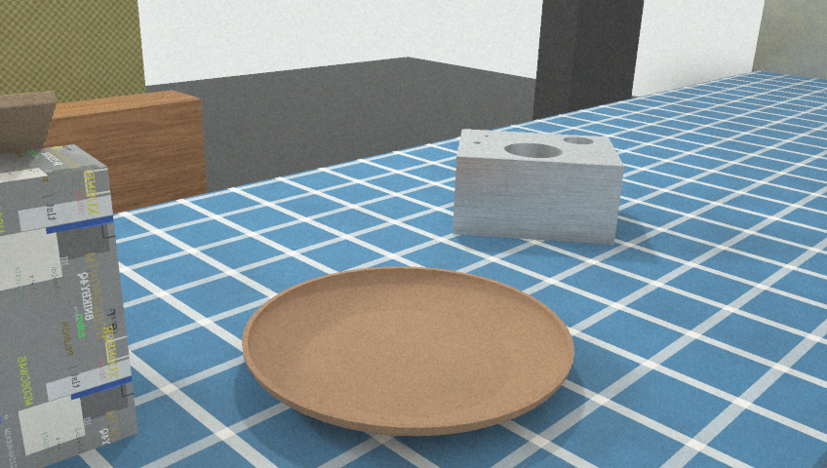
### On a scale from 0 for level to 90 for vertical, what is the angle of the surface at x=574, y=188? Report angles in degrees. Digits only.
90

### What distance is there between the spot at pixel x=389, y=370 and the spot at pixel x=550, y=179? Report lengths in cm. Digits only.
26.0

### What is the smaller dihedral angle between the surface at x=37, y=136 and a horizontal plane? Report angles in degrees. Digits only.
40

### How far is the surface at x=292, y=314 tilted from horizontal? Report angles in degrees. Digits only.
25

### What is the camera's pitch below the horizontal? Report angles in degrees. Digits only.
21

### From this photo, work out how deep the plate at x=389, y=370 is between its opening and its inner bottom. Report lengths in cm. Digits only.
1.7

